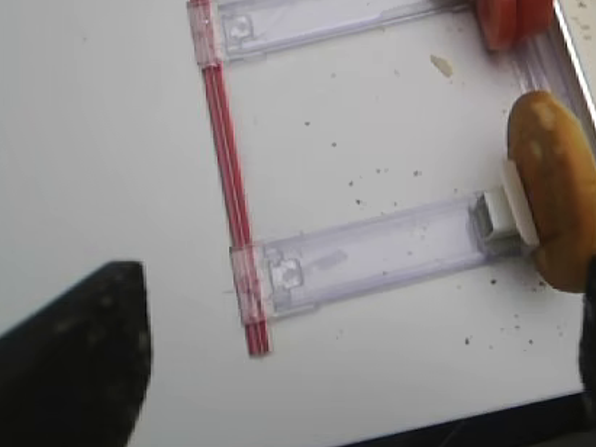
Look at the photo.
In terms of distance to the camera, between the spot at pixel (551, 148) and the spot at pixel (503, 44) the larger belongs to the spot at pixel (503, 44).
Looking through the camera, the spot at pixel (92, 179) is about 383 millimetres away.
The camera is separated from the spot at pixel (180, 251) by 370 millimetres.
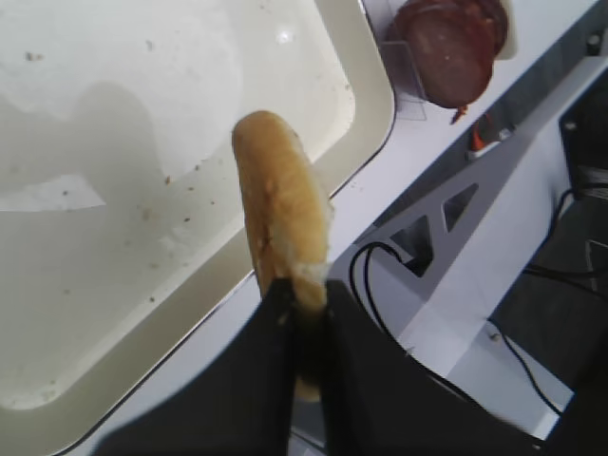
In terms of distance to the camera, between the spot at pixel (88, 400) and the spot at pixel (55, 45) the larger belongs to the spot at pixel (88, 400).
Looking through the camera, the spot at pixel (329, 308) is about 100 millimetres away.
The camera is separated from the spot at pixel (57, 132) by 190 millimetres.
